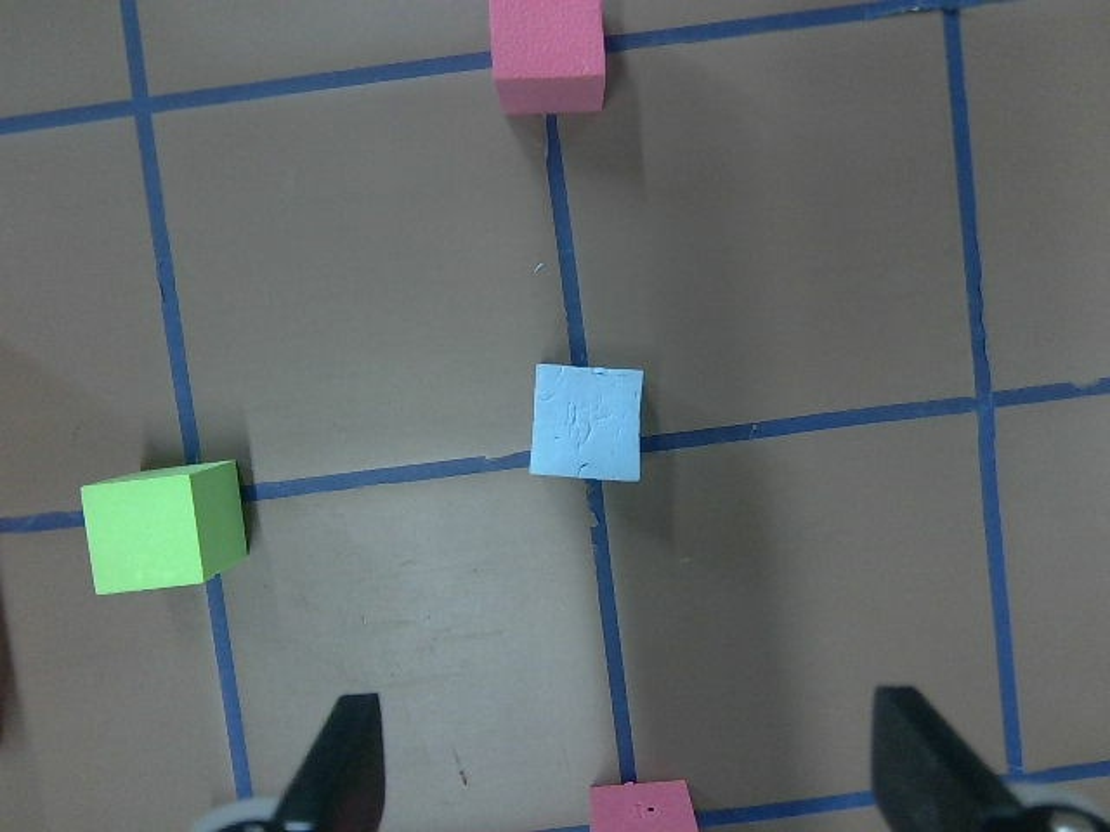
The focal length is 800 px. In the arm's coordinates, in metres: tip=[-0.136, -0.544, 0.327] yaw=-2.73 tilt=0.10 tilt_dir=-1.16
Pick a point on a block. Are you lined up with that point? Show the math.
Block: at (163, 527)
Going straight down, the gripper lands at: (585, 505)
Gap right in the image ≈ -0.228 m
Gap up in the image ≈ -0.001 m
Image right, in the arm's axes = (cos(yaw), sin(yaw)) = (cos(-2.73), sin(-2.73)) = (-0.916, -0.400)
Image up, in the arm's axes = (-sin(yaw), cos(yaw)) = (0.400, -0.916)
Move = gap right · image right + gap up · image up = -0.228 · (-0.916, -0.400) + (-0.001) · (0.400, -0.916) = (0.208, 0.092) m
Target = tip + move = (-0.136, -0.544) + (0.208, 0.092) = (0.072, -0.452) m
Distance to move = √(0.208² + 0.092²) = 0.227 m
Lined up (within 0.02 m)? 0.227 ≥ 0.02, so no
